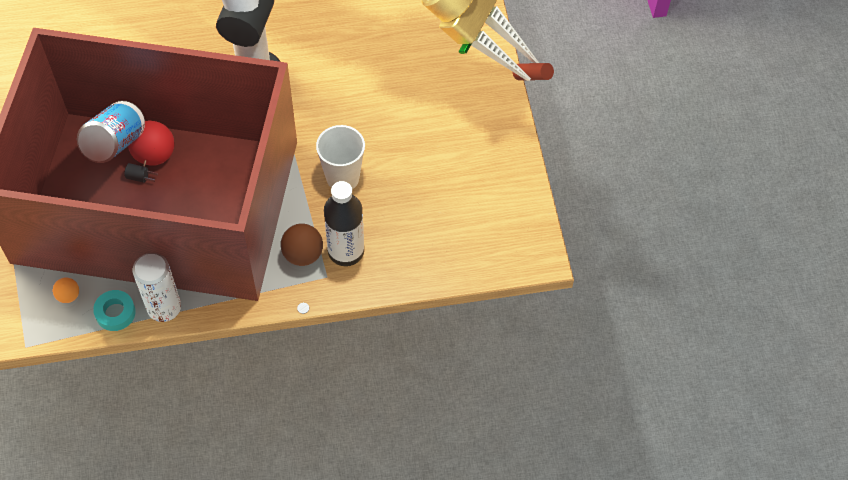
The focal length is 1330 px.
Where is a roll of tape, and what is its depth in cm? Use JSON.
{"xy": [109, 301], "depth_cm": 205.4}
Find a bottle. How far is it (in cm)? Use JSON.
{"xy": [344, 226], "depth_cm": 199.5}
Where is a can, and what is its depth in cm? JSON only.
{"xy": [110, 131], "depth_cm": 200.6}
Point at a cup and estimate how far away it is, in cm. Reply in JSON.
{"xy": [341, 152], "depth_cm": 216.8}
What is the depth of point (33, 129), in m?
2.086
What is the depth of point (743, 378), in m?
2.711
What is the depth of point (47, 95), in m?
2.125
